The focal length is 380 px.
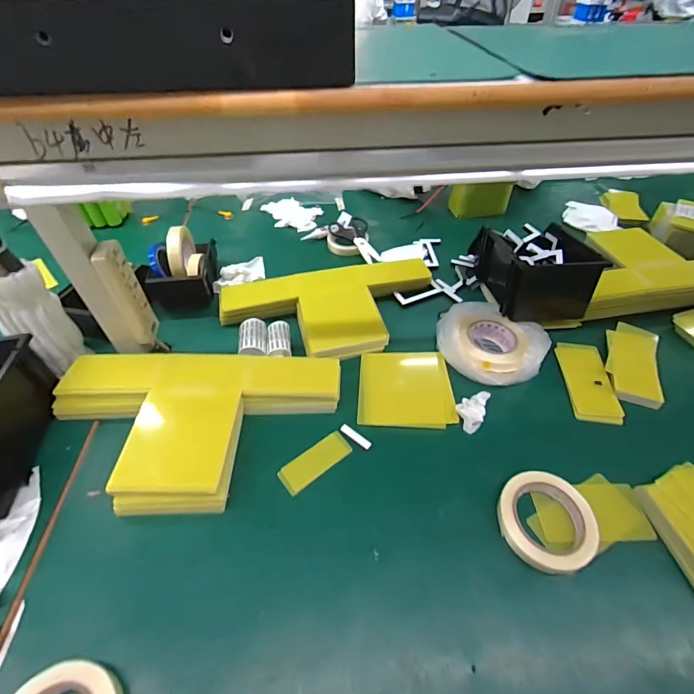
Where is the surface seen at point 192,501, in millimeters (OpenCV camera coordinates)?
(-197, 196, 519)

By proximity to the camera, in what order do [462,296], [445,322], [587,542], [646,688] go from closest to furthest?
[646,688]
[587,542]
[445,322]
[462,296]

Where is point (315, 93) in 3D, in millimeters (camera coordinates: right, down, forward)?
(-24, -199, 287)

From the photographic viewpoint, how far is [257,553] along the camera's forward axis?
482 mm

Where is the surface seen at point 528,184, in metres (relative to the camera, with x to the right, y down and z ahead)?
(0.509, -0.457, 1.021)

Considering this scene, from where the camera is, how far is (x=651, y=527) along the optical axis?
1.586 ft

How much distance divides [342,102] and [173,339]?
0.56 m

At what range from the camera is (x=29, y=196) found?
1.190 ft

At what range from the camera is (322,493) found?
52.7cm

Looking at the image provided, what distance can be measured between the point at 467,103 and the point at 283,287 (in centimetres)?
51.6

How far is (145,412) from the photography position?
0.56m

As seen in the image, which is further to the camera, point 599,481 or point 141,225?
point 141,225

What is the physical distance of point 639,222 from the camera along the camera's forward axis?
35.87 inches

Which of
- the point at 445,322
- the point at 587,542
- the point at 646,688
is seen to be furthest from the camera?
the point at 445,322

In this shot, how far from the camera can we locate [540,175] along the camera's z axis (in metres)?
1.00

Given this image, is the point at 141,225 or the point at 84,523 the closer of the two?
the point at 84,523

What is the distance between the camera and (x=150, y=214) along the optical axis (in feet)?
3.38

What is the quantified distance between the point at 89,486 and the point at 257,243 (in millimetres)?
724

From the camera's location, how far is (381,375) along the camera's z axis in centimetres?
65.1

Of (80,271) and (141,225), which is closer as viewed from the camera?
(80,271)

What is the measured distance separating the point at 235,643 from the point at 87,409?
0.40m

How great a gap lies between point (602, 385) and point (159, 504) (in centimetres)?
67.9

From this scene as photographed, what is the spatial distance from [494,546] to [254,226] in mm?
930
